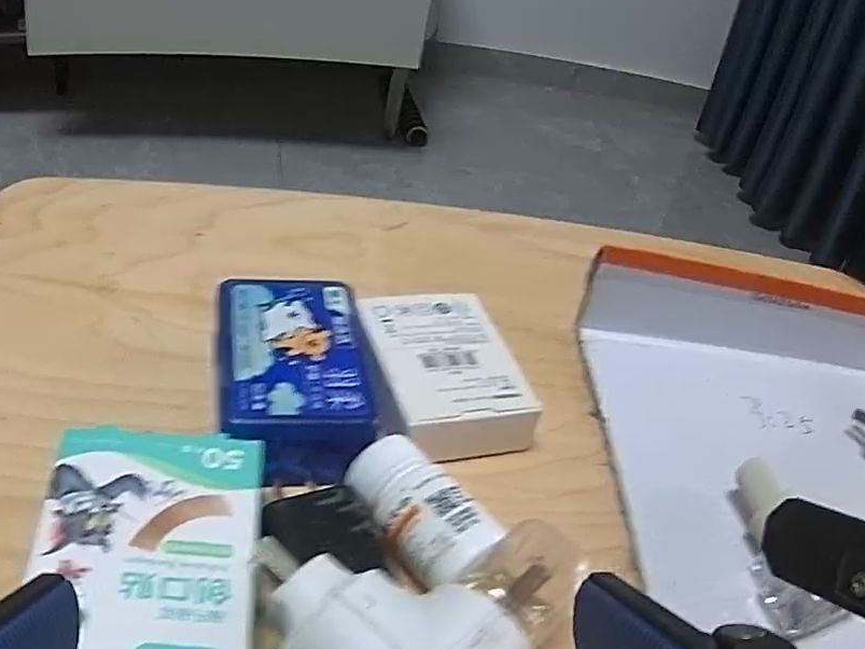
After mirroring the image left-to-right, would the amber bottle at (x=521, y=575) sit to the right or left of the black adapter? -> left
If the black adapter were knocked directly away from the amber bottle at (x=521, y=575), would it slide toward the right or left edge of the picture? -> left
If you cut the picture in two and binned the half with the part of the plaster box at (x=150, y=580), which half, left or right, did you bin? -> left
